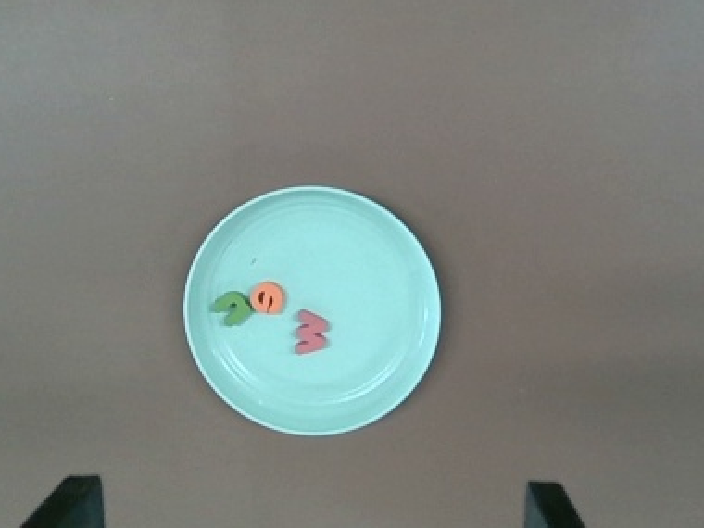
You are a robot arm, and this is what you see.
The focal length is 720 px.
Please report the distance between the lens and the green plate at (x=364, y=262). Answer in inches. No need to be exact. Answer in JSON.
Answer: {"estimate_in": 22}
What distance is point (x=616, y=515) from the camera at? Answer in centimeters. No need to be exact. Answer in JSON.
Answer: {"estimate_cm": 60}
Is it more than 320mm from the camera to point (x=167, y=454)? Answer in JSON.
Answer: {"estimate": true}
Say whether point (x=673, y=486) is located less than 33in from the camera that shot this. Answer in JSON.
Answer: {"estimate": true}
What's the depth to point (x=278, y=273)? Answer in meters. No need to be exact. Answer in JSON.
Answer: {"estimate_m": 0.57}
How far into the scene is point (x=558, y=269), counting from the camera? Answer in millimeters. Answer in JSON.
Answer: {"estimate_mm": 565}
